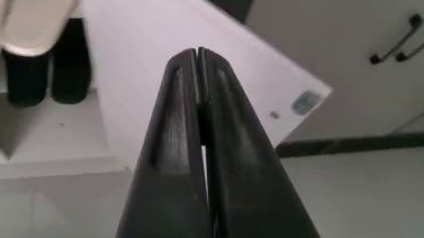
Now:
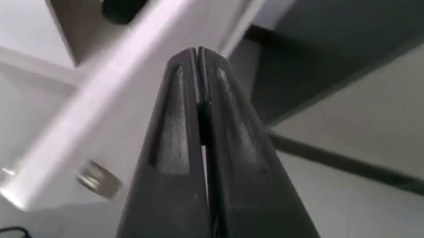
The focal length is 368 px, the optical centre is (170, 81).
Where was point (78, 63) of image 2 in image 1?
[9, 155]
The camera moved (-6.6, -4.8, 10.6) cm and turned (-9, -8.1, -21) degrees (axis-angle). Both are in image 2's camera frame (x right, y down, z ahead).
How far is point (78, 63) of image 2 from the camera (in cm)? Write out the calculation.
Match in image 1: (9, 155)
Lens distortion: small
With the camera's turn undone = (9, 155) rotated by (9, 8.1, 21) degrees = (63, 46)
Shift in y = 46 - 63 = -17 px
Pixels from centre = 46 - 81 = -35 px
Depth = (focal length * move down - pixels from centre * move ahead) / shift = (368 * (-4.8) - (-35) * 10.6) / (-17) = (-1766.4 - (-371)) / (-17) = -1395.4 / (-17) = 82.1 cm
